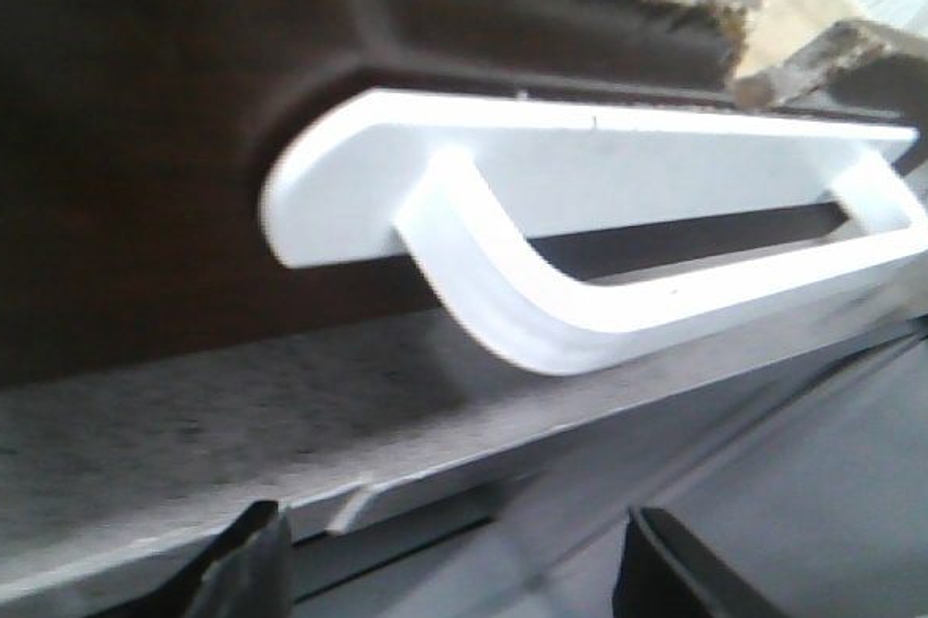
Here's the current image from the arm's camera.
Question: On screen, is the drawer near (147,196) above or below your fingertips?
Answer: above

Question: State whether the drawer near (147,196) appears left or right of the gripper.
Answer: left

